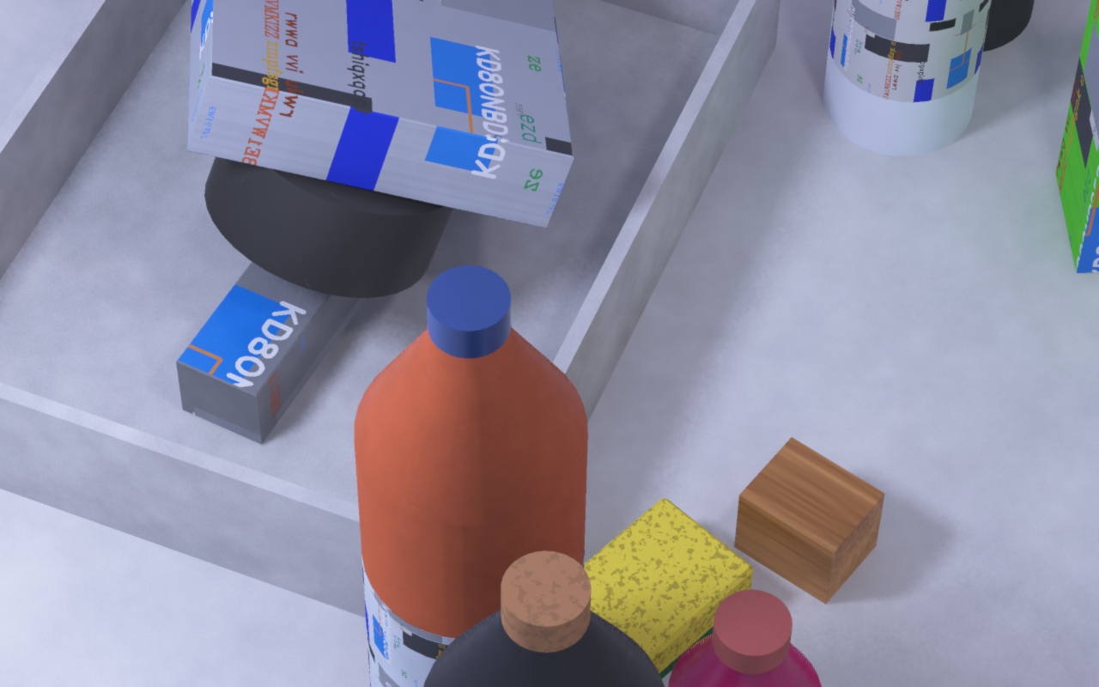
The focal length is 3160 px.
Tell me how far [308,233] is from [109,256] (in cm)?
16.6

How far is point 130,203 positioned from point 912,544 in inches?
16.56

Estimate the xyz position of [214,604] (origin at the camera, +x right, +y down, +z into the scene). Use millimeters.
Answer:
(-150, 117, 1413)

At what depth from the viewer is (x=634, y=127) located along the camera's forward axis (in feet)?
5.21

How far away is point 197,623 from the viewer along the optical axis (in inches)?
55.38

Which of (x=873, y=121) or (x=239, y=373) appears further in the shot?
(x=873, y=121)

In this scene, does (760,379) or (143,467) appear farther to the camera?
(760,379)

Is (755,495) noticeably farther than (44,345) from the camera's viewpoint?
No

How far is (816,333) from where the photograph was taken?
1511 millimetres

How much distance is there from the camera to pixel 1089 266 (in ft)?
5.02

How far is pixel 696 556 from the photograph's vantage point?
1.40 m

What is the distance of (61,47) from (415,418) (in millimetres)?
448

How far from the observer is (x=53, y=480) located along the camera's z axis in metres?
1.43

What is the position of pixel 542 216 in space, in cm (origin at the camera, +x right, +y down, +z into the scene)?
(-0.3, -5.7, 142.5)

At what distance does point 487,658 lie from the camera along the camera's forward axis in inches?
42.17

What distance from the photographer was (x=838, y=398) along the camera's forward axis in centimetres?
148.7

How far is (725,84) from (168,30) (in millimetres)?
297
